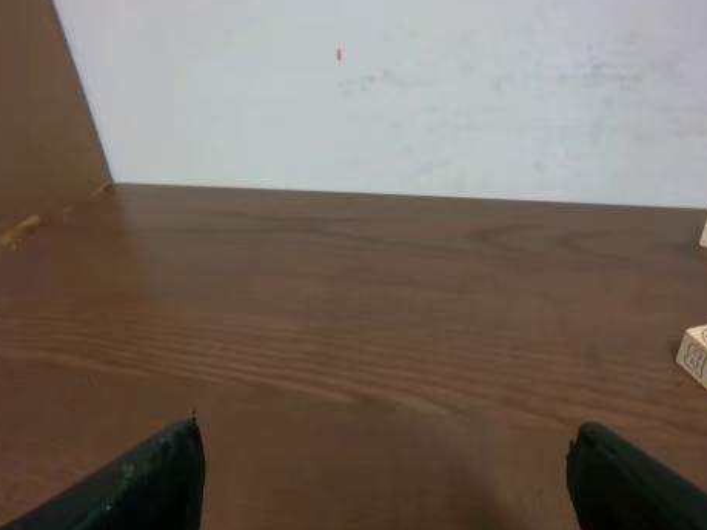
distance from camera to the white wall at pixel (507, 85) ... 536 mm
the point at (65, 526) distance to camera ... 61 mm
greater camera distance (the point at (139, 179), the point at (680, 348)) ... The point at (139, 179)
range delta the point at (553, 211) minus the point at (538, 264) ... 95 mm
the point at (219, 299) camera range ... 465 mm
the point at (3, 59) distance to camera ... 594 mm
